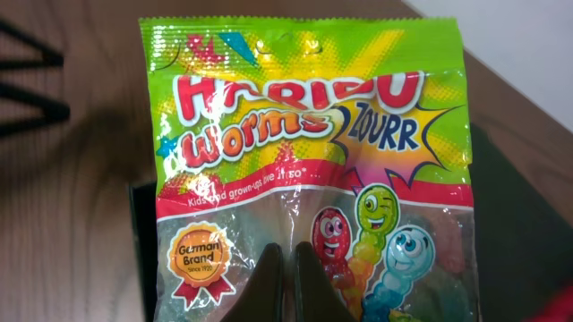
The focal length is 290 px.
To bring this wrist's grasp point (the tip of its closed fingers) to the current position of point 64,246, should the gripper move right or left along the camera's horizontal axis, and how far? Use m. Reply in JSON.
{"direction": "left", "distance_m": 0.206}

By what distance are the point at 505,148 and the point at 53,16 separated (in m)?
0.695

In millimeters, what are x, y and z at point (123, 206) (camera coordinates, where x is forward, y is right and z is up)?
(297, -165, -48)

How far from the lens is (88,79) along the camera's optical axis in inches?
15.27

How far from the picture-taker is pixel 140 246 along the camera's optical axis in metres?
0.210

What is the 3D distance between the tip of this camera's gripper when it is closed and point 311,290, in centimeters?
3.0

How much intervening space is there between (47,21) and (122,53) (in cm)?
14.6

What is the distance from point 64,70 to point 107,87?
71 millimetres

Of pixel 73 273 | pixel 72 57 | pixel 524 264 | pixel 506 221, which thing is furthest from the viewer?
pixel 72 57

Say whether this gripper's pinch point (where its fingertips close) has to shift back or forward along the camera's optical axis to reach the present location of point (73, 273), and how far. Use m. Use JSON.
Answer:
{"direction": "forward", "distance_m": 0.165}

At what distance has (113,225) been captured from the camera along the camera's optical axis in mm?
285

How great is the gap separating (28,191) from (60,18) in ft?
1.025

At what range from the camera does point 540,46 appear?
411mm

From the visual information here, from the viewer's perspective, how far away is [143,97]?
377mm

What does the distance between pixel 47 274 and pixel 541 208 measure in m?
0.519

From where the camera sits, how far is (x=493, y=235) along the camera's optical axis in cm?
31.1

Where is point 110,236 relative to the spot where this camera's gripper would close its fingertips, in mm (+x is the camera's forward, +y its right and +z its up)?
(185, -168, -40)

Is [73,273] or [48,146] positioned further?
[48,146]

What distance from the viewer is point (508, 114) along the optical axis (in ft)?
1.374

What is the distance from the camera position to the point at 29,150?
12.68 inches

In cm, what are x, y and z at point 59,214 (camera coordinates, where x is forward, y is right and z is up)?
(28.7, -22.4, -5.5)

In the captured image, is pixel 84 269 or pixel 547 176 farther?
pixel 547 176

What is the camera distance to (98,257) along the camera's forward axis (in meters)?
0.269

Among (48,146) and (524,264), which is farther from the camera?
(48,146)

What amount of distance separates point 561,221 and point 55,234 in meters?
0.538

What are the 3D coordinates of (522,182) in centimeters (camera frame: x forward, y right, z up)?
(35.4, 29.4, -2.8)

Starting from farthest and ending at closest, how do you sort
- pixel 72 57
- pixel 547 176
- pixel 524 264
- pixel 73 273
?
pixel 72 57 > pixel 547 176 > pixel 524 264 > pixel 73 273
